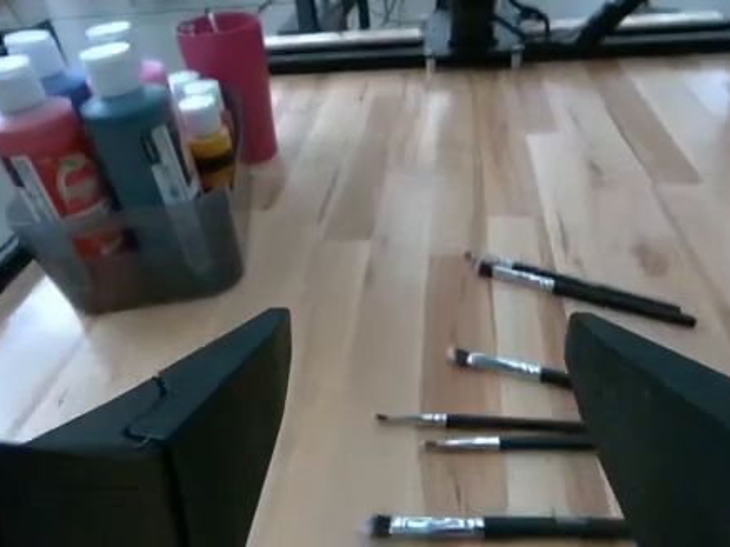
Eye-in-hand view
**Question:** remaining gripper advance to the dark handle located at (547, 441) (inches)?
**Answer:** 4.8

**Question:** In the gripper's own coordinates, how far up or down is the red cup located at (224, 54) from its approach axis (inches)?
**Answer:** 2.3 up

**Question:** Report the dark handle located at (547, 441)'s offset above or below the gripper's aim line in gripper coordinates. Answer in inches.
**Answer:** 4.9 down

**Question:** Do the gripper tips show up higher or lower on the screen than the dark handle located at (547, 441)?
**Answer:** higher

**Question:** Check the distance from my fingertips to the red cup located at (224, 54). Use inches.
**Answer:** 16.8

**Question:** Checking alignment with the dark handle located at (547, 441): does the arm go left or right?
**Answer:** right

